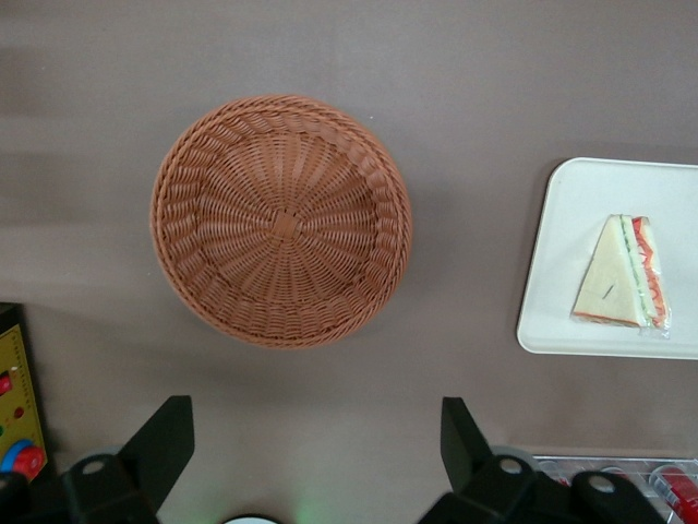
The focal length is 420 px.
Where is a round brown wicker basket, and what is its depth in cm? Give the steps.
Location: (281, 218)
Opposite edges: (151, 222), (410, 222)
Span in pixels = 410 - 151 = 259 px
Actual span ~ 29.0 cm
Depth = focal length * actual span / span in pixels = 420 * 29.0 / 259 = 47.0 cm
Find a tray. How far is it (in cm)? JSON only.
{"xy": [590, 190], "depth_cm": 52.5}
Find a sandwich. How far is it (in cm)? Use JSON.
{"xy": [622, 292], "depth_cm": 49.6}
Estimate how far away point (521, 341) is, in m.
0.585
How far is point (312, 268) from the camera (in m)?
0.539
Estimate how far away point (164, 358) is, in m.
0.591
